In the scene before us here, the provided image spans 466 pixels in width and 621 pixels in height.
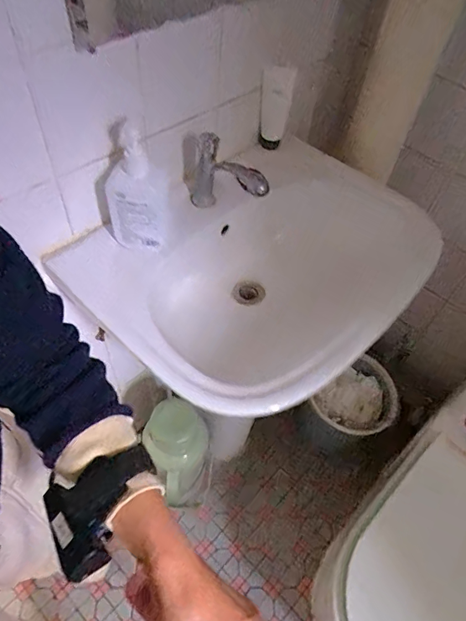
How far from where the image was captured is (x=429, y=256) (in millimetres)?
824

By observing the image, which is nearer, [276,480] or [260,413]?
[260,413]

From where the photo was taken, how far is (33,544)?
0.515 m

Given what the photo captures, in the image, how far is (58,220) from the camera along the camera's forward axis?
622 mm

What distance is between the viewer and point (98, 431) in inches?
13.28

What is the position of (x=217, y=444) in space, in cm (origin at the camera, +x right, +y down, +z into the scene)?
(-4.5, 39.7, 128.3)

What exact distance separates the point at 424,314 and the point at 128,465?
3.225 ft

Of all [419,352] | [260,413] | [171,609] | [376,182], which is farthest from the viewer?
[419,352]

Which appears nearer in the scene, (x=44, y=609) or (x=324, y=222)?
(x=324, y=222)

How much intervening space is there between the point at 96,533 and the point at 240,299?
52.2 centimetres

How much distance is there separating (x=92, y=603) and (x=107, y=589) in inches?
1.64

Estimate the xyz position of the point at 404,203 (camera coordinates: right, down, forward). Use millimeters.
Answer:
(309, -193, 783)

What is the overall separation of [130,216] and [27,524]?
1.302 ft

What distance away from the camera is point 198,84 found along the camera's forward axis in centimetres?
63.0

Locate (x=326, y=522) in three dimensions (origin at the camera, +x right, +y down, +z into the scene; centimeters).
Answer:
(25.1, 56.6, 115.9)

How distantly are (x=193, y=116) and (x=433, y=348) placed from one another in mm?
875

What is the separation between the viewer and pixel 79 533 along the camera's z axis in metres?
0.330

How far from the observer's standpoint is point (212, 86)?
626mm

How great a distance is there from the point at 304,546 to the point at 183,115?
1.063 metres

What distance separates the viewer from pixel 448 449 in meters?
0.969

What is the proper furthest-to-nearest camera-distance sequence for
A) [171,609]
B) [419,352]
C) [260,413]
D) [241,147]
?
[419,352] → [241,147] → [260,413] → [171,609]

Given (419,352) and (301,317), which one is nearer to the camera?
(301,317)

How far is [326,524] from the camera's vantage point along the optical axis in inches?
45.57
